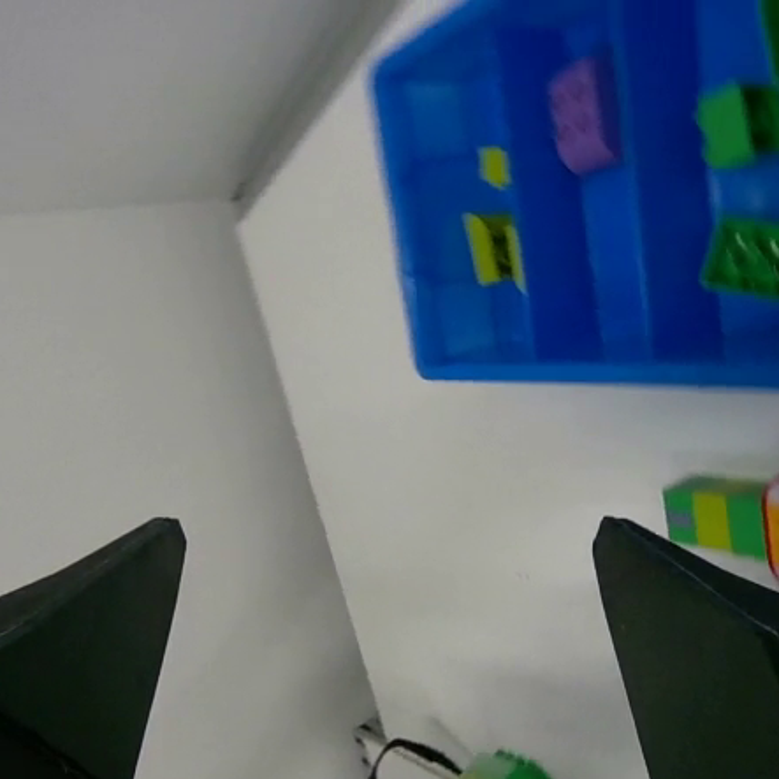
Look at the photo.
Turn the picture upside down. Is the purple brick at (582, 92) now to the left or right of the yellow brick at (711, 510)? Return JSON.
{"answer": "right"}
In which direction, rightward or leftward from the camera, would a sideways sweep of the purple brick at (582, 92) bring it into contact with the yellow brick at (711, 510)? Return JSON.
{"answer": "rightward"}
